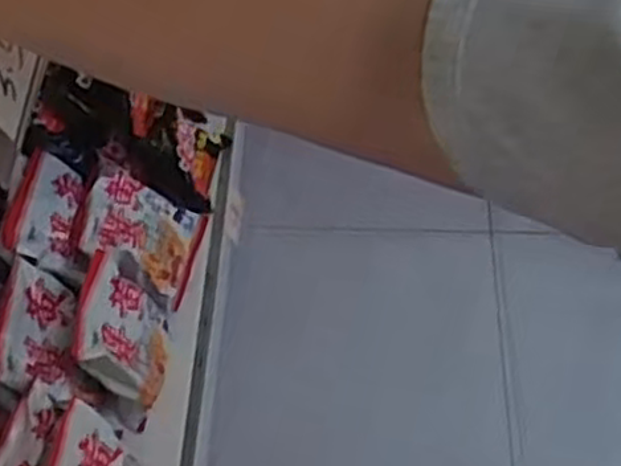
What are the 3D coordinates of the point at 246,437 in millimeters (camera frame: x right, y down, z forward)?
(-72, 233, 1010)

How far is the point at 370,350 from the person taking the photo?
38.21 inches

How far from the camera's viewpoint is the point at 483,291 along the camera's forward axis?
2.870 feet

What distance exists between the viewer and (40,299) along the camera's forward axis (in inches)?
32.80

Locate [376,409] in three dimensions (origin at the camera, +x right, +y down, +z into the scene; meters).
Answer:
(0.072, 0.192, 0.952)

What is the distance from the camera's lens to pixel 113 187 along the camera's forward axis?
933 mm

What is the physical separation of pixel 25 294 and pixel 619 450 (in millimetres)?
614

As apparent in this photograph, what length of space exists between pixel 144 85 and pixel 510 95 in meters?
0.16

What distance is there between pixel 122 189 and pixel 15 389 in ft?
0.80

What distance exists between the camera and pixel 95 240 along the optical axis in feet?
2.88

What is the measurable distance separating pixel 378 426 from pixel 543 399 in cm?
18.1

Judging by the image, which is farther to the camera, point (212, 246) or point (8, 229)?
point (212, 246)

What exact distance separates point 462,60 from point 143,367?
23.49 inches

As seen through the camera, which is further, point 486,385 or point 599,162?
point 486,385

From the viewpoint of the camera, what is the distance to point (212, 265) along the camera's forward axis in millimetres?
1029

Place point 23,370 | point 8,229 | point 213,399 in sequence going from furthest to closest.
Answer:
point 213,399 → point 8,229 → point 23,370

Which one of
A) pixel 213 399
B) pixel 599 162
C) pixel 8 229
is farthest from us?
pixel 213 399

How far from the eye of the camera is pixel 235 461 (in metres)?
0.99

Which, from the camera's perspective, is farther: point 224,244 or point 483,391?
point 224,244

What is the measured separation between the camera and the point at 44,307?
83.7 cm

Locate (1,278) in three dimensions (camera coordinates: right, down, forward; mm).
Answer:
(-295, 44, 861)

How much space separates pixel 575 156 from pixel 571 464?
70.5cm

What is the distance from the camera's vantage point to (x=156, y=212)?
0.95 m
